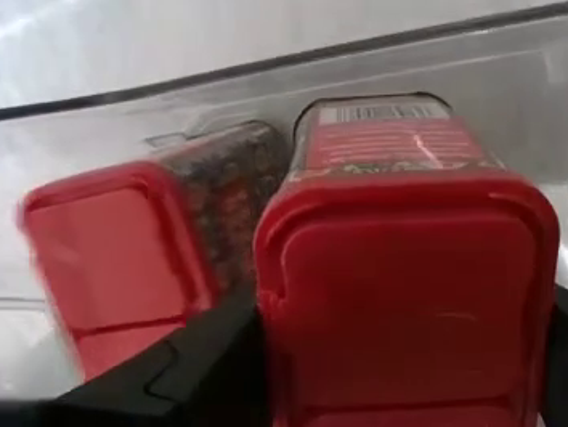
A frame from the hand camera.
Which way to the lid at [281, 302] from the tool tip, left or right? left
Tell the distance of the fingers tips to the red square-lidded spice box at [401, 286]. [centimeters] 2.9 cm
